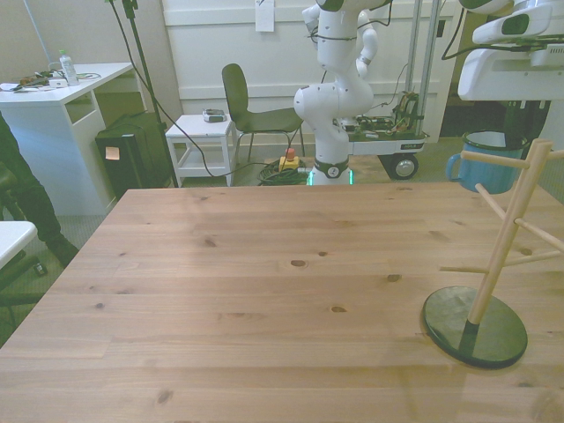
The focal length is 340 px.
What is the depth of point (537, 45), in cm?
46.2
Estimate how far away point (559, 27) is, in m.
0.435
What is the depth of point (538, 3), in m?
0.440
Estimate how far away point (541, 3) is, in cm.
43.8
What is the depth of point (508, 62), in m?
0.476
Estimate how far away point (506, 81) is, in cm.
48.2
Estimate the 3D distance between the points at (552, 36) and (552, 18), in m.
0.022
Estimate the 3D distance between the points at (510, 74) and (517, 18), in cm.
7.0
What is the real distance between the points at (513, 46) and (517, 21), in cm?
2.9
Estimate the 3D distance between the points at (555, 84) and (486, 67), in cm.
10.1
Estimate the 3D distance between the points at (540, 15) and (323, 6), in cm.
50.2
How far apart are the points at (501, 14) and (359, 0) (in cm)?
36.5
